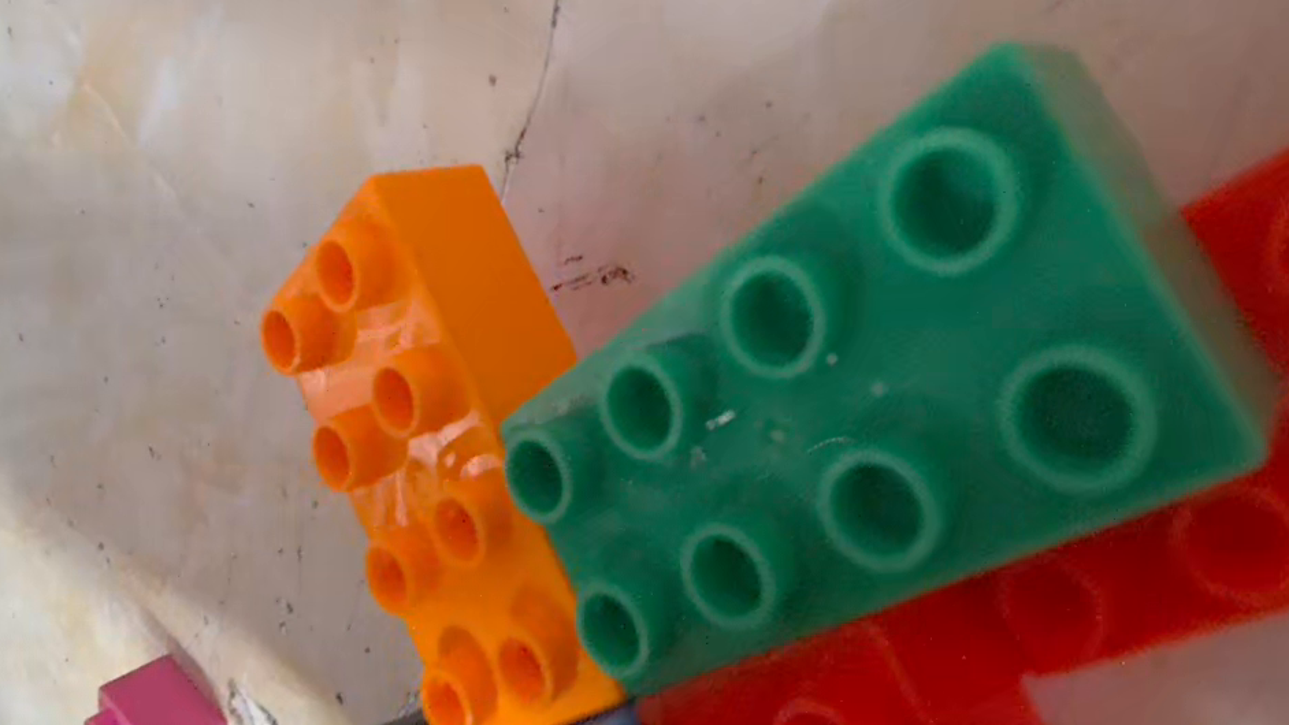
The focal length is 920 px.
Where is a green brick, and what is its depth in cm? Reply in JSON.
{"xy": [964, 364], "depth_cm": 6.8}
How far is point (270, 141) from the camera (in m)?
0.184
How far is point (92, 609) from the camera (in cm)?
28.6
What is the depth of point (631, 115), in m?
0.130
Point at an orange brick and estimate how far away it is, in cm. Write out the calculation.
Pixel: (416, 335)
Endpoints: (353, 200), (581, 719)
Size in pixels = √((581 − 353)² + (719 − 200)²) = 567 px
Actual size ≈ 6.3 cm
Depth = focal length × actual size ÷ size in pixels = 920 × 6.3 ÷ 567 = 10.2 cm
